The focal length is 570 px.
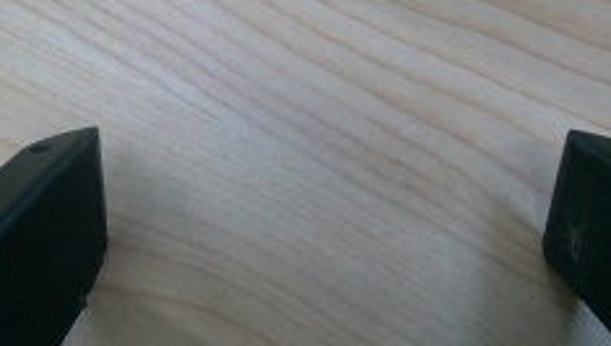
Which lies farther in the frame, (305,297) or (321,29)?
(321,29)

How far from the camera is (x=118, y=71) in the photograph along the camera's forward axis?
4.59 inches

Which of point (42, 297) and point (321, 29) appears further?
point (321, 29)

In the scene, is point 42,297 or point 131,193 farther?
point 131,193

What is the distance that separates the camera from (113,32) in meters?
0.120

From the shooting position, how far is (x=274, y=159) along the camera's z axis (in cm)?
11.0

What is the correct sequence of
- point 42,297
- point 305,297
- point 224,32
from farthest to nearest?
point 224,32 → point 305,297 → point 42,297

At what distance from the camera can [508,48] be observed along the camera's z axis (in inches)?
4.86

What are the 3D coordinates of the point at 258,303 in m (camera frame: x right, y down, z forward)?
(-0.008, 0.022, 0.099)

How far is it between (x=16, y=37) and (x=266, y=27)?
0.055 meters

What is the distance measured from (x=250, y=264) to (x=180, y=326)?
1.6 centimetres

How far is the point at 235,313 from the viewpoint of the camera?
98 mm

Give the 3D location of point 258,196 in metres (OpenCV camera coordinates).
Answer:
(-0.009, 0.004, 0.107)

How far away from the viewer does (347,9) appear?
12.6 centimetres

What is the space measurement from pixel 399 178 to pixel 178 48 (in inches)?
2.14

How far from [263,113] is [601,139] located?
0.060m

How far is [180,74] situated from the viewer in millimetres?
117

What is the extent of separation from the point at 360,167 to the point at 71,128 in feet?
0.192

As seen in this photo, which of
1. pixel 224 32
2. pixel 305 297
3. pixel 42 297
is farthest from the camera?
pixel 224 32

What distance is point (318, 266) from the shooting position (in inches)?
4.02

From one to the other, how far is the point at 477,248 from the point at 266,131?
0.045 meters

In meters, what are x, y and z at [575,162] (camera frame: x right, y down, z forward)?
(0.040, -0.002, 0.086)

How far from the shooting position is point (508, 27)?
126mm
